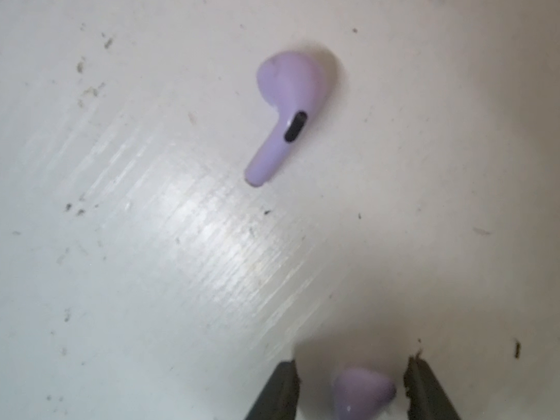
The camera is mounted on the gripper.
> So how far away from us is the surface at <375, 26> in this picture? Roughly is fine.
~3 inches
> How far is the surface at <375, 26> from the surface at <324, 352>? Roughly is fine.
~3 inches
> Work out how far the surface at <295, 76> is from the camera's viewpoint. Roughly is fine.
~3 inches
> Tell me the distance from the viewpoint to the surface at <71, 119>. Roughly is fine.
~4 inches
> Work out how far the surface at <163, 51> is from the camera's viewpoint. Roughly is fine.
~4 inches
> What depth does the camera see the surface at <142, 133> at? Roughly is fine.
~4 inches
> Need depth of the surface at <324, 352> from the camera. Roughly is fine.
~4 inches
> is the surface at <266, 342> closer than 2 inches to the camera
Answer yes or no.
No
